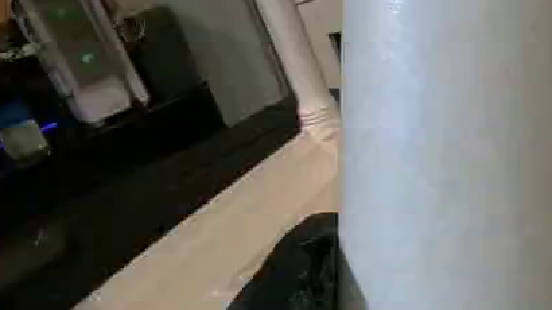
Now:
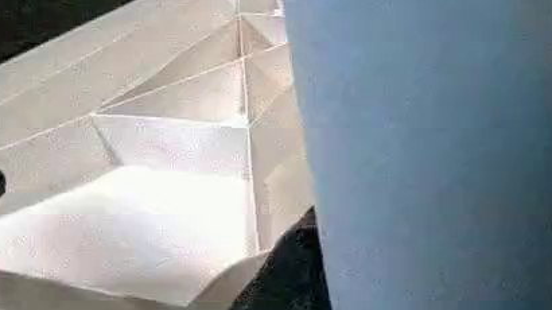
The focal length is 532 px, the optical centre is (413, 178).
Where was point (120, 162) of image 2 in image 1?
out of view
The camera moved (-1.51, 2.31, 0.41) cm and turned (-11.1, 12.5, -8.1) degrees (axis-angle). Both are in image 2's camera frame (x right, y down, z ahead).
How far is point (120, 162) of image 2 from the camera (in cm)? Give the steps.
Match in image 1: out of view, so can't triangulate
Estimated depth ≈ 32.6 cm
